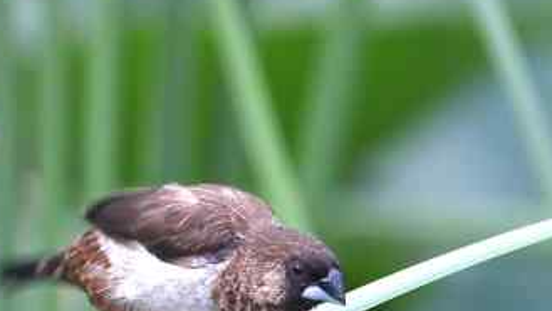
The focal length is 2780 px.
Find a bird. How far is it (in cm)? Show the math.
Location: (190, 271)
Endpoints: (2, 264), (341, 281)
Apparent size = √((341 - 2)² + (281 - 264)²) = 339 px
Physical size ≈ 10.3 cm
Distance = focal length × physical size / apparent size = 2780 × 10.3 / 339 = 84.5 cm
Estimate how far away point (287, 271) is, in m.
0.79
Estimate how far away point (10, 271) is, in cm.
89.0
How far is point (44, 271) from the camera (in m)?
0.88
